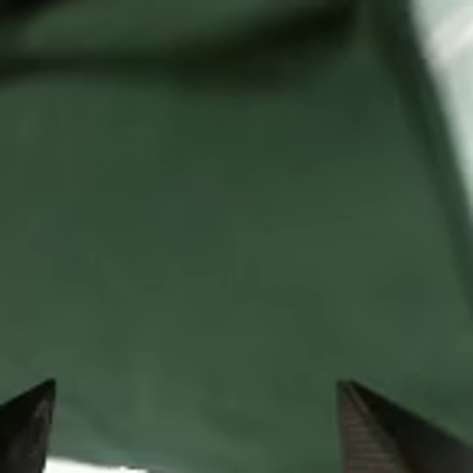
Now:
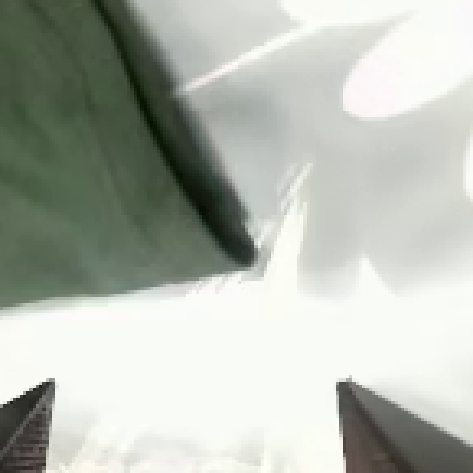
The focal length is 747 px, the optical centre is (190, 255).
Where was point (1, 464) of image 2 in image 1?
on the gripper
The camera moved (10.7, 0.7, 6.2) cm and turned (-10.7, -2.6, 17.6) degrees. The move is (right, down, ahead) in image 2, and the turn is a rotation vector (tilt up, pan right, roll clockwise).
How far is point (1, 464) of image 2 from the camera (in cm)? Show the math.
Match in image 1: it moves with the camera, so can't triangulate
Depth: about 15.3 cm
